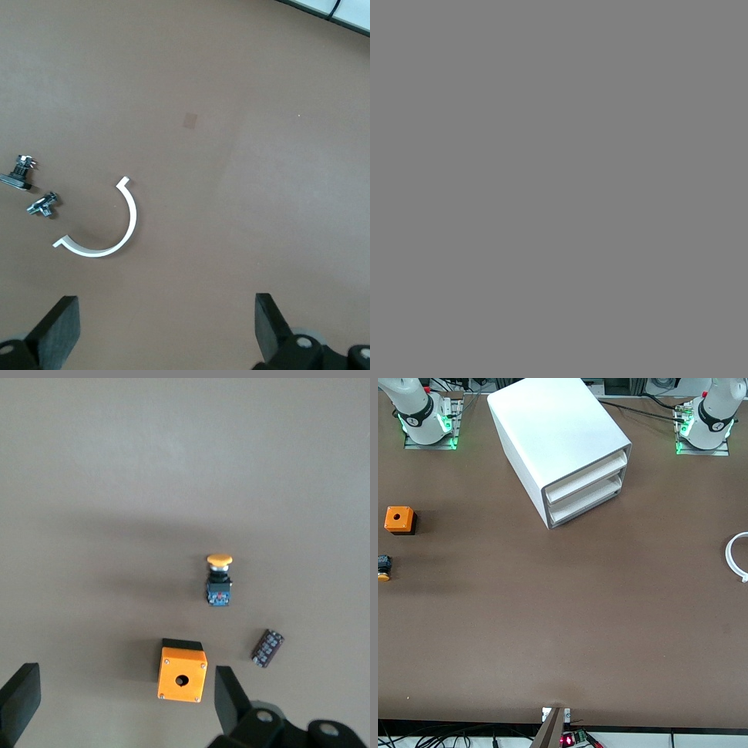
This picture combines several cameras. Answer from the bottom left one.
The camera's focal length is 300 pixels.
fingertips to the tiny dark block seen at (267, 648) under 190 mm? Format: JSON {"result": false}
